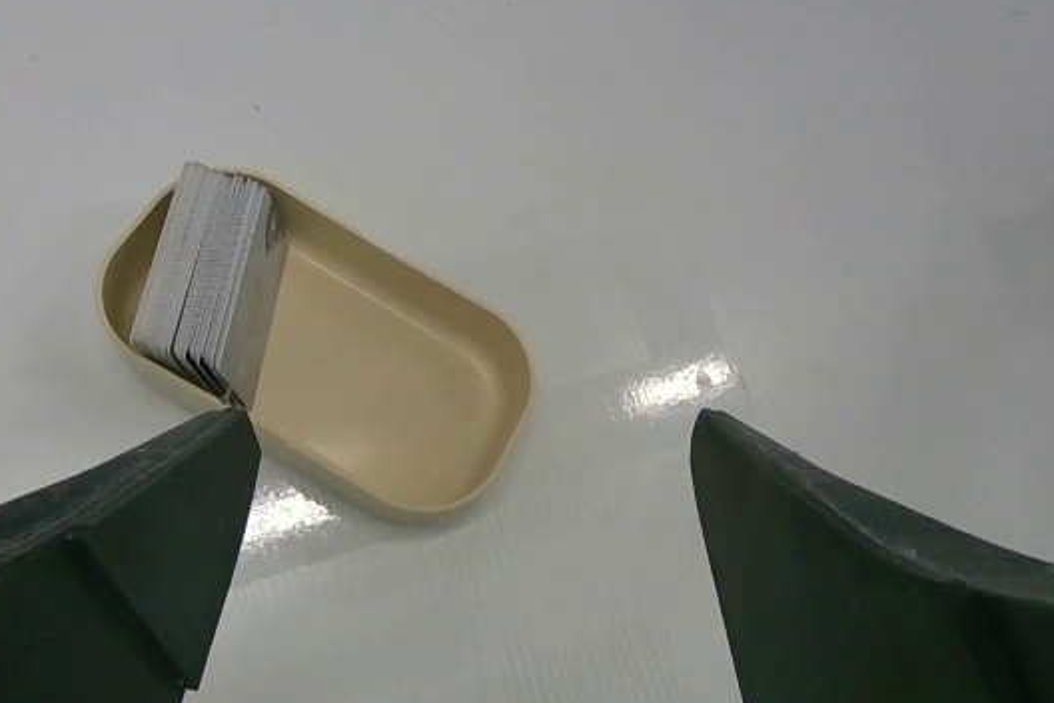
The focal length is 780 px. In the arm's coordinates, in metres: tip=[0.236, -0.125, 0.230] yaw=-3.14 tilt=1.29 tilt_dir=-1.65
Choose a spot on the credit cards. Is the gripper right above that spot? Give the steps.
Credit cards: at (212, 274)
Where the gripper would land: (359, 551)
Error right in the image: about -0.072 m
Error up in the image: about 0.098 m
Image right, in the arm's axes = (cos(yaw), sin(yaw)) = (cos(-3.14), sin(-3.14)) = (-1.000, -0.002)
Image up, in the arm's axes = (-sin(yaw), cos(yaw)) = (0.002, -1.000)
Move = error right * image right + error up * image up = -0.072 * (-1.000, -0.002) + 0.098 * (0.002, -1.000) = (0.072, -0.098) m
New position = tip + move = (0.236, -0.125) + (0.072, -0.098) = (0.308, -0.223) m
Distance to move = sqrt(0.072^2 + (-0.098)^2) = 0.122 m
Lined up (within 0.02 m)? 0.122 >= 0.02, so no
